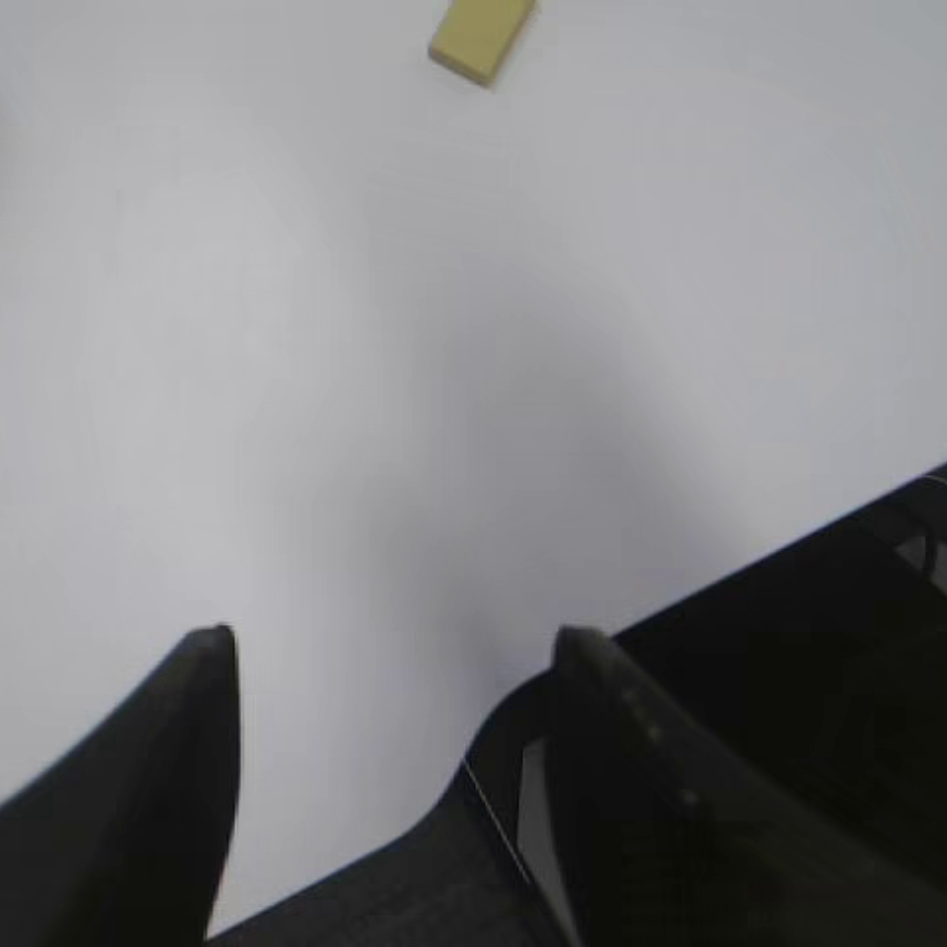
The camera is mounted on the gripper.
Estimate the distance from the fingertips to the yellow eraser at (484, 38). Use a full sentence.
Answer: The yellow eraser at (484, 38) lies roughly 0.236m from the fingertips.
